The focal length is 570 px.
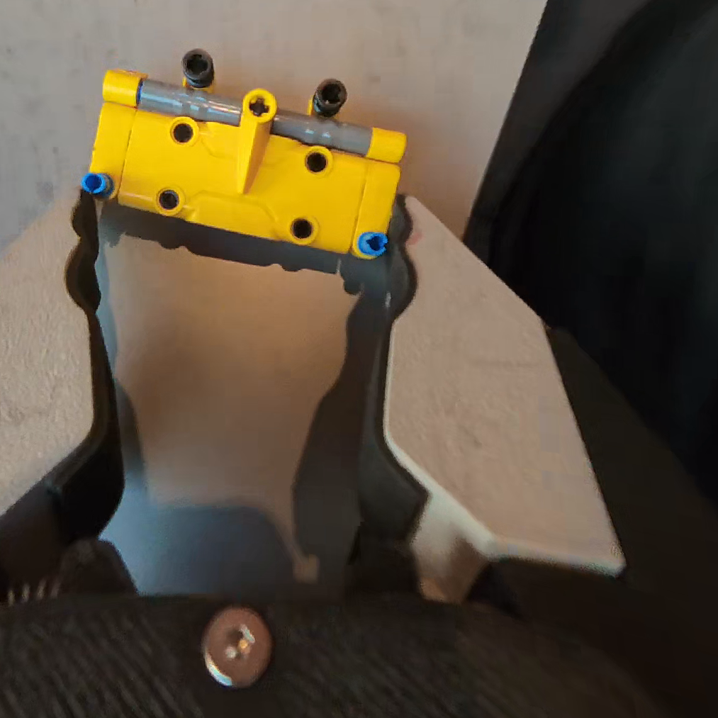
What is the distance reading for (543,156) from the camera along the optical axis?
24.2 centimetres

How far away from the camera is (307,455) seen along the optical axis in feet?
0.482

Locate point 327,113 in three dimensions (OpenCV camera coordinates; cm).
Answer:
(-0.8, -6.0, 13.0)

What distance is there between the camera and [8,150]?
0.131 metres

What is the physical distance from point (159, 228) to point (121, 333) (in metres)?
0.029

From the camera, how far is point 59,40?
13.4 cm

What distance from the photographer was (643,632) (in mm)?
67

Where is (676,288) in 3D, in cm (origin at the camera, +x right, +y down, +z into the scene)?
(8.4, -2.3, 17.8)

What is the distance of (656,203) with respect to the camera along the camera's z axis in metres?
0.187

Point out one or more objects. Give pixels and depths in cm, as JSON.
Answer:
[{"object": "yellow block", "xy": [249, 174], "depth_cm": 12.2}]

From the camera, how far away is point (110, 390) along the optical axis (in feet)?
0.252

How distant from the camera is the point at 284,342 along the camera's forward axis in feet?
0.480

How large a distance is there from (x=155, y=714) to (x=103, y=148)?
0.363ft
